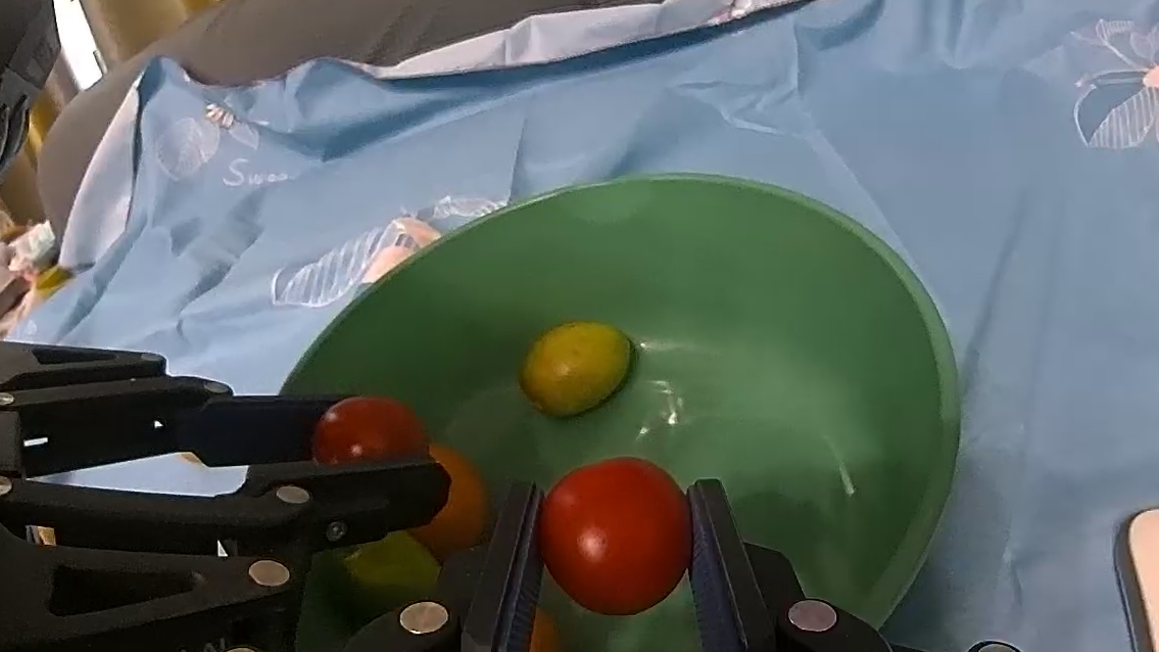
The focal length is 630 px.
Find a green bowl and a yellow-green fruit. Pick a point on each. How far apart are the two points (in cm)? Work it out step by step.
Green bowl: pixel (797, 375), depth ≈ 22.3 cm
Yellow-green fruit: pixel (575, 366), depth ≈ 24.2 cm
Difference across the image ≈ 8.2 cm
Depth difference = 24.2 − 22.3 = 1.9 cm
Total distance = √(difference across the image² + depth difference²) = √(8.2² + 1.9²) = 8.4 cm
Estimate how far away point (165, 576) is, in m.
0.07
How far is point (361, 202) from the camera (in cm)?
45.6
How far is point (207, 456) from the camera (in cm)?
13.4
